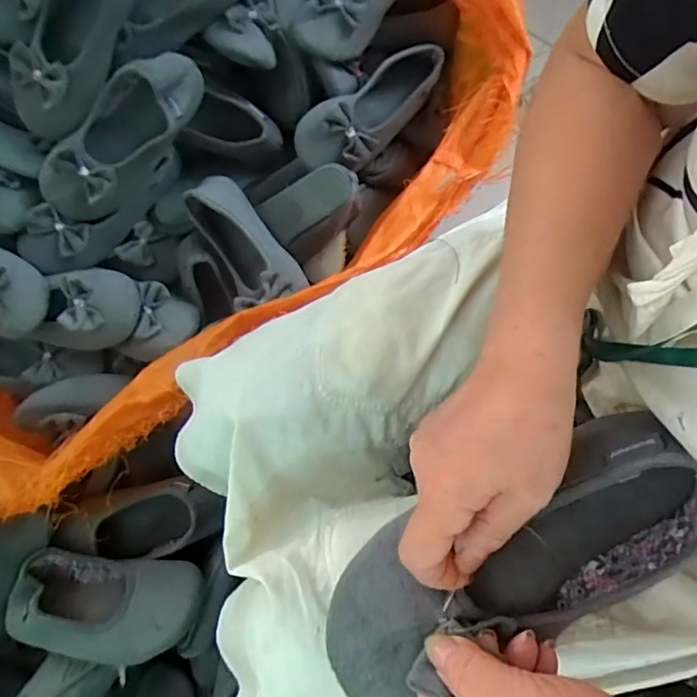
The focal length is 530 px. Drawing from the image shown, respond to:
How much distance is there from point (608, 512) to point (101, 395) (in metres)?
0.620

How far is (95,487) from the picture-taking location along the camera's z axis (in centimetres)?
65.4

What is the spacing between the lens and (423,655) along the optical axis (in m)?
0.266

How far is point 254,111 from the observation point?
72.4 cm

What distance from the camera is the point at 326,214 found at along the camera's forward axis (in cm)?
66.3

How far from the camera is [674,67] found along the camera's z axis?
0.262m

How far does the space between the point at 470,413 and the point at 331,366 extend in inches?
5.11

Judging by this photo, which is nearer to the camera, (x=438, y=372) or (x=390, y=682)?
(x=390, y=682)

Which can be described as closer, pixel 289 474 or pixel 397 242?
pixel 289 474

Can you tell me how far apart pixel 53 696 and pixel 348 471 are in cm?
41.4

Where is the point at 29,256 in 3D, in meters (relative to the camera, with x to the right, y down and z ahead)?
(-0.421, -0.121, 0.695)

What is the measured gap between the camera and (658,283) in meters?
0.228

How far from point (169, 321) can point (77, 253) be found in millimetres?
155

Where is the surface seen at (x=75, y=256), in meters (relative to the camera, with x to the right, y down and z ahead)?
(-0.362, -0.122, 0.700)

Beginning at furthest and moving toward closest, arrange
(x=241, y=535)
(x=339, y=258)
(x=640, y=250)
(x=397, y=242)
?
(x=339, y=258), (x=397, y=242), (x=241, y=535), (x=640, y=250)

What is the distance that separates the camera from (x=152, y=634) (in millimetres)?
510

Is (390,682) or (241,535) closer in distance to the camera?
(390,682)

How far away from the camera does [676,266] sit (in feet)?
0.698

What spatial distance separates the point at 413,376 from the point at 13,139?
0.656m

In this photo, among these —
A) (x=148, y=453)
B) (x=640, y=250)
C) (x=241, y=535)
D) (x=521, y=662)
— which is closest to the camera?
(x=521, y=662)

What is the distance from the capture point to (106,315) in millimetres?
671

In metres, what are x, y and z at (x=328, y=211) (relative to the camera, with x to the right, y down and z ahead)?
(-0.026, -0.172, 0.661)

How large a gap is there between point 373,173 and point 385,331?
0.440 metres
